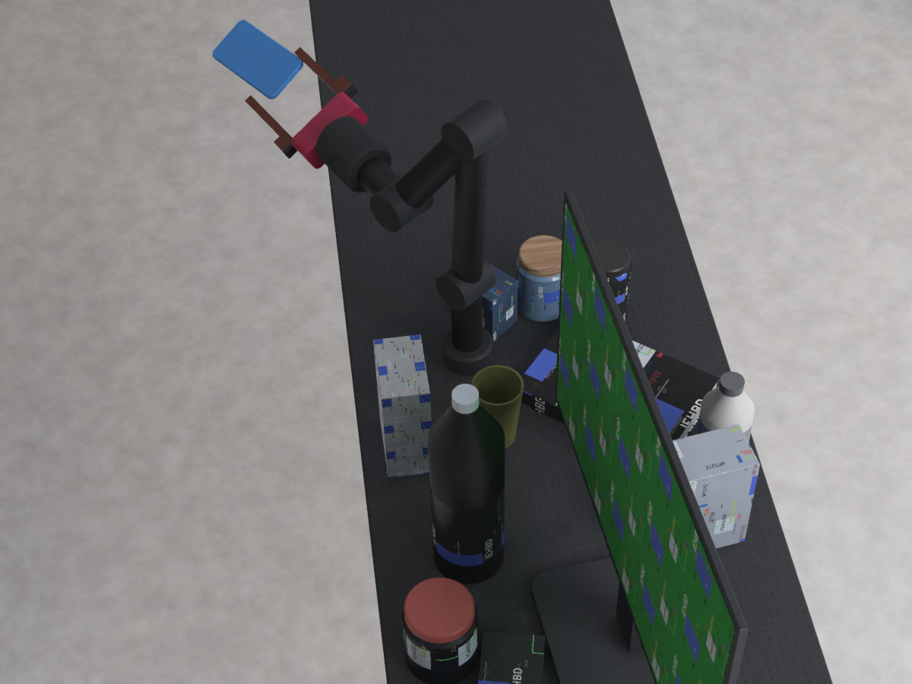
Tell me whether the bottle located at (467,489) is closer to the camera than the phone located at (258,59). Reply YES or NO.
YES.
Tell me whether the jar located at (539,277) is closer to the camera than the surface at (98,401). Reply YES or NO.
YES.
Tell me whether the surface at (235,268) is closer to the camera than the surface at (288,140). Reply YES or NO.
NO.
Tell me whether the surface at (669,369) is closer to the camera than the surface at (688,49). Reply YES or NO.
YES.
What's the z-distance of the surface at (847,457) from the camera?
320 cm.
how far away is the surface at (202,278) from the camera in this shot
357 cm.
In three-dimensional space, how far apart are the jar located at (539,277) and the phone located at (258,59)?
48 cm.
